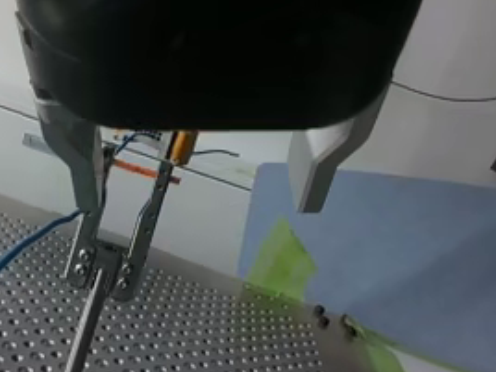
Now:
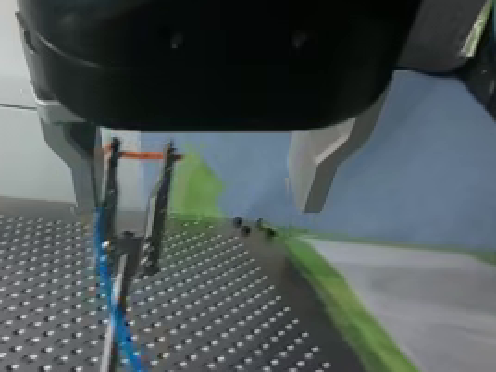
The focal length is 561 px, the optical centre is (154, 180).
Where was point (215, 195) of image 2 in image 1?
[301, 276]
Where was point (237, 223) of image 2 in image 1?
[318, 312]
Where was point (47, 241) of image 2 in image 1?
hidden
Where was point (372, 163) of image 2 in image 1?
out of view
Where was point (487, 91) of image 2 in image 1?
out of view
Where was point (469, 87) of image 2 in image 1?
out of view
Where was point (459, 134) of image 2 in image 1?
out of view
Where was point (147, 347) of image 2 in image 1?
out of view
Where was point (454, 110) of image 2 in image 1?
out of view
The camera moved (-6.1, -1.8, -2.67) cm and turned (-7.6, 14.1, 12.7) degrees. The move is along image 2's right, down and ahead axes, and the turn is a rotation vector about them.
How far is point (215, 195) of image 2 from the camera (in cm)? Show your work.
Match in image 1: (301, 276)
Lens distortion: small
Without the rotation = (301, 276) rotated by (7.6, -14.1, -12.7) degrees = (168, 181)
Shift in x = 168 − 215 = -47 px
Pixels from centre = 168 − 154 = 14 px
Depth = (focal length × move right − pixels from centre × move ahead) ÷ shift = (561 × (-6.1) − 14 × (-2.67)) ÷ (-47) = (-3422.1 − (-37.38)) ÷ (-47) = -3384.72 ÷ (-47) = 72.0 cm
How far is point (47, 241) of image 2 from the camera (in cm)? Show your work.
Match in image 1: hidden, so can't triangulate
Depth by eye ≈ 54.7 cm
